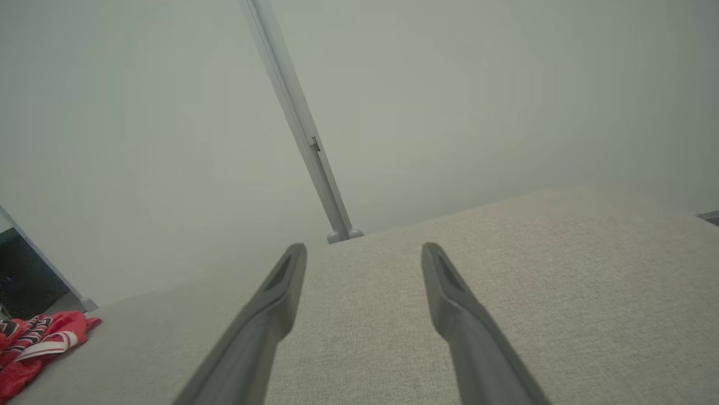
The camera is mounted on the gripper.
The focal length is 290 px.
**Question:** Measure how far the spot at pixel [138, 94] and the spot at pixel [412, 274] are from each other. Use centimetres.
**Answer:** 78.1 centimetres

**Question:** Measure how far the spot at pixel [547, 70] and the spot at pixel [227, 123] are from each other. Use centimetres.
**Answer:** 72.3 centimetres

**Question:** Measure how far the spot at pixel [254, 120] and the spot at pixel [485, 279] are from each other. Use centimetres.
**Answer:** 62.9 centimetres

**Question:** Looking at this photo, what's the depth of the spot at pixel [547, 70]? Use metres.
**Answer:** 0.601 metres

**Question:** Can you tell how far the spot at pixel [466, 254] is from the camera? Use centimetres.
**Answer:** 34.1 centimetres

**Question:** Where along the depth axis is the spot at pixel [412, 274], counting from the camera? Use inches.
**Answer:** 13.1 inches

